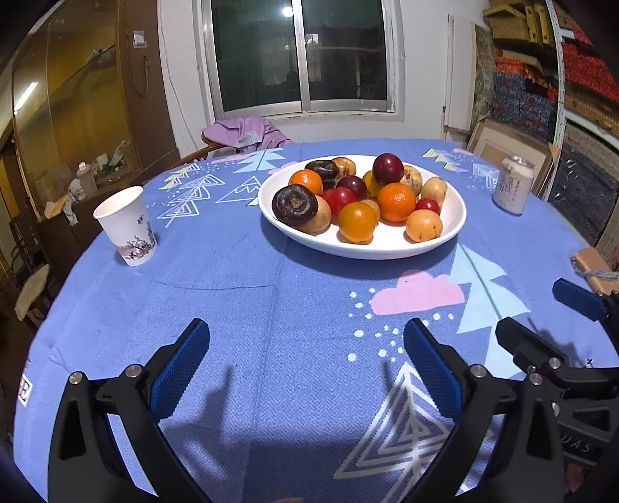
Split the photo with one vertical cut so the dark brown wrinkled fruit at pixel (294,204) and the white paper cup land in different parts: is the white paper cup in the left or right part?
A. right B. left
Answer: B. left
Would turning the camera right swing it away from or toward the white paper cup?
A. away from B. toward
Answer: A. away from
